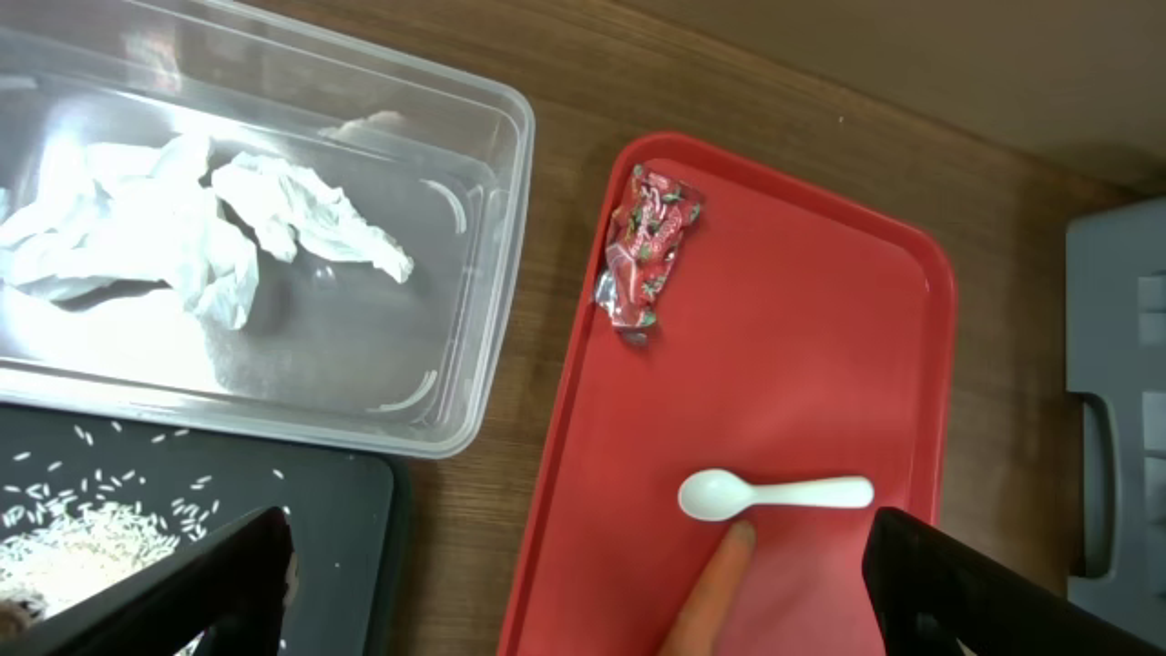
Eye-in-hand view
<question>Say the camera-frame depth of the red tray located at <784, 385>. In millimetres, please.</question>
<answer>429 millimetres.</answer>
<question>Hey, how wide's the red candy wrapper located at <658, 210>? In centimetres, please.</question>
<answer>4.8 centimetres.</answer>
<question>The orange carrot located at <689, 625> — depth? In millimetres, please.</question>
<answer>360 millimetres.</answer>
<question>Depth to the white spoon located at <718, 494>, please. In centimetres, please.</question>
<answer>38.6 centimetres.</answer>
